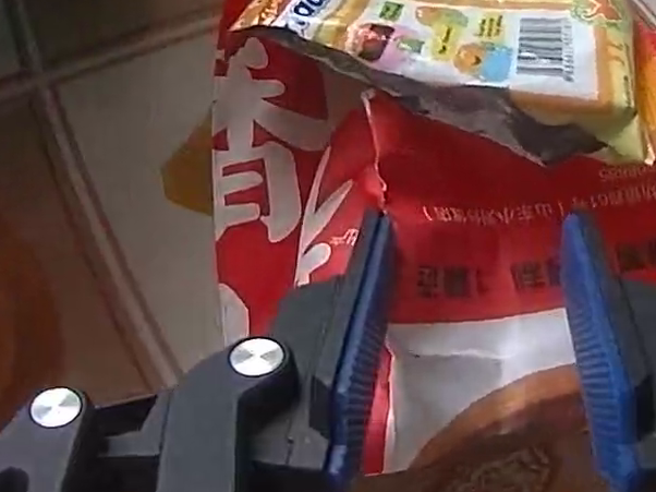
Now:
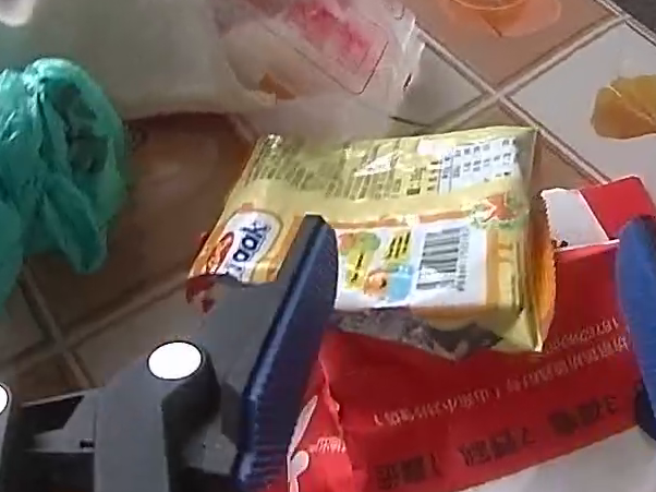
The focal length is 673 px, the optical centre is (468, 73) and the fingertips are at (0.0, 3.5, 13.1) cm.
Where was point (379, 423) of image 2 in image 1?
[428, 217]
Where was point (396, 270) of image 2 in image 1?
[491, 49]
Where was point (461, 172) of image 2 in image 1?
out of view
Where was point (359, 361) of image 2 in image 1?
[417, 142]
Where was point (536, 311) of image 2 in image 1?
[646, 121]
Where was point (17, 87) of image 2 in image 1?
out of view
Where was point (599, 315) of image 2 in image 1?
out of view
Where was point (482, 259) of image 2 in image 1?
[590, 53]
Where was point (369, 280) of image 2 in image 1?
[461, 55]
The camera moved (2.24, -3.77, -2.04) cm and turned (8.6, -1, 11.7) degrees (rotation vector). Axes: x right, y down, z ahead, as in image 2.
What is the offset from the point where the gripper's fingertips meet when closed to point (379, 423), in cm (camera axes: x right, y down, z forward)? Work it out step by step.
Same point in image 1: (428, 217)
Lens distortion: too large to triangulate
Estimated depth ~ 14.5 cm
Right of the camera ~ -2.1 cm
Down from the camera ~ 8.4 cm
From the fingertips = (right, down, depth) - fingertips = (-2.1, 8.4, 14.5) - (0.0, 3.5, 13.1) = (-2.1, 4.9, 1.4) cm
Would closing now pinch that exact spot? no
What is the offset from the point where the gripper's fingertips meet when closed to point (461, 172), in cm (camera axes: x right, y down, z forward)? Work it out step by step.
Same point in image 1: out of view, so can't triangulate
Estimated depth ~ 18.8 cm
Right of the camera = (x - centre x) * depth / focal length = (461 - 468) * 18.8 / 673 = -0.2 cm
Down from the camera = (y - centre y) * depth / focal length = (172 - 73) * 18.8 / 673 = 2.8 cm
From the fingertips = (right, down, depth) - fingertips = (-0.2, 2.8, 18.8) - (0.0, 3.5, 13.1) = (-0.2, -0.7, 5.7) cm
Would closing now pinch that exact spot? no
